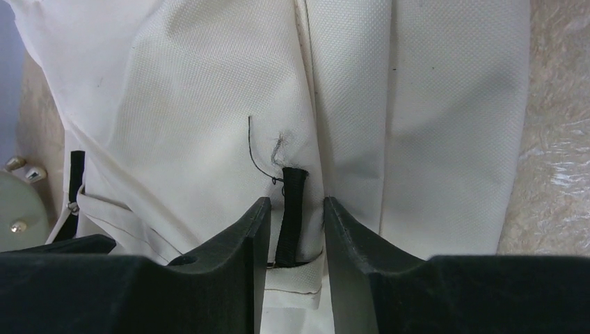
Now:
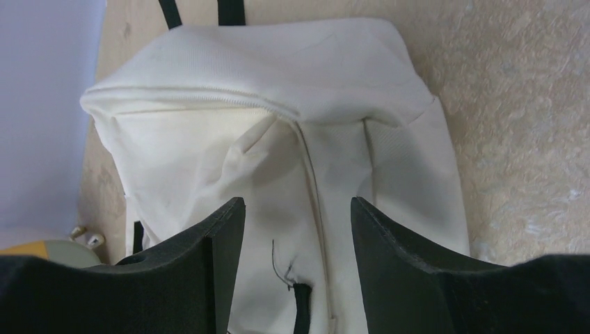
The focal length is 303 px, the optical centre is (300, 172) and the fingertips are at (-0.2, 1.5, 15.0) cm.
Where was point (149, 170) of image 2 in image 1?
[77, 56]
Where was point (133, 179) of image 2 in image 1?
[60, 74]
